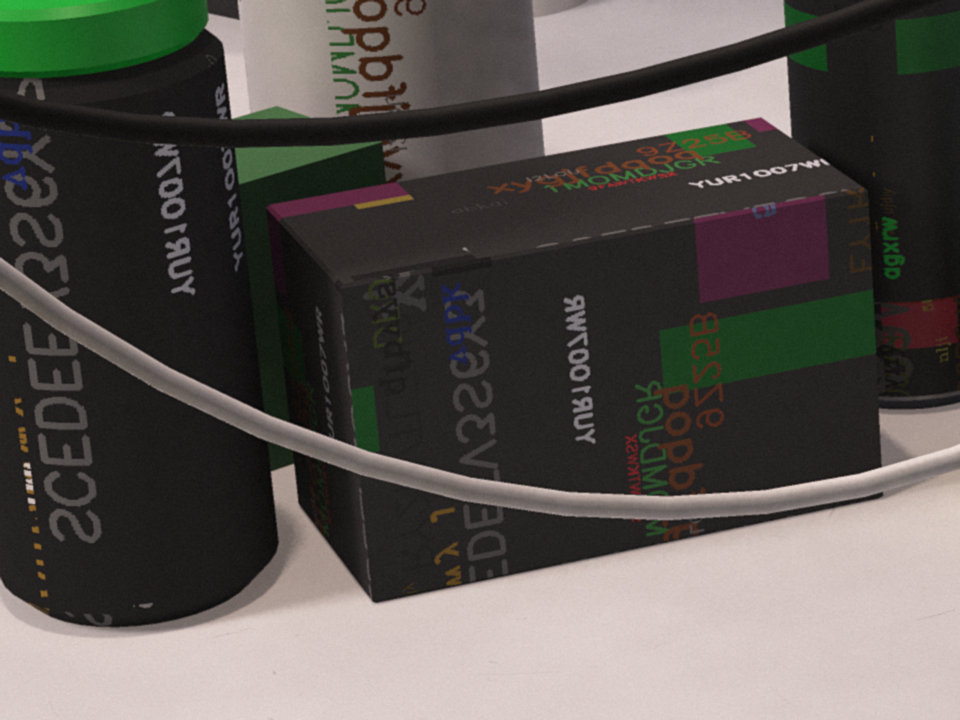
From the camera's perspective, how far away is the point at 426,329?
2.760 ft

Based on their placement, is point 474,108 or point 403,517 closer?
point 474,108

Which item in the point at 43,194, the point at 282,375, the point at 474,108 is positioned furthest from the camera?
the point at 282,375

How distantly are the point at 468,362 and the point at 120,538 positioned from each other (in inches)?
3.38

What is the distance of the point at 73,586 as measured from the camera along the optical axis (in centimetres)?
85.1

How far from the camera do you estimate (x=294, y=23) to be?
96.8cm

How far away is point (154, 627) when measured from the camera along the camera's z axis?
0.857 meters

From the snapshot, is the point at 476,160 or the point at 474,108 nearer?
the point at 474,108

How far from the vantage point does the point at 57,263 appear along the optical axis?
0.822 metres

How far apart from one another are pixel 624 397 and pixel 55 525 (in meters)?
0.130

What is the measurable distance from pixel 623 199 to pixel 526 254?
0.038 meters

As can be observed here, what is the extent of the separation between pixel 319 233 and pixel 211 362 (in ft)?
0.145

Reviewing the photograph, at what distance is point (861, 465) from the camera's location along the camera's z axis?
886 mm

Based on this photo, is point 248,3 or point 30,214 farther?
point 248,3

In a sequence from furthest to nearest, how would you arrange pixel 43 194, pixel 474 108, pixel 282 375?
pixel 282 375
pixel 43 194
pixel 474 108

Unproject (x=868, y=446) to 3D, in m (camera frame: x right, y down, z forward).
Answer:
(0.089, 0.020, 0.885)

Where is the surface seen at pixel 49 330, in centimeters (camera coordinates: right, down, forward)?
(-9.3, -0.6, 82.9)

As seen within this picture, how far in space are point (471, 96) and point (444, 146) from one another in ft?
0.047

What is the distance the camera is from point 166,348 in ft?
2.733

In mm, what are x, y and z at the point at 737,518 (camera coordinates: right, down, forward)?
(59, 36, 880)

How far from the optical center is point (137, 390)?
2.734 feet

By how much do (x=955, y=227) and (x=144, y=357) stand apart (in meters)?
0.376

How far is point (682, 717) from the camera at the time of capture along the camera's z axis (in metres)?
0.793
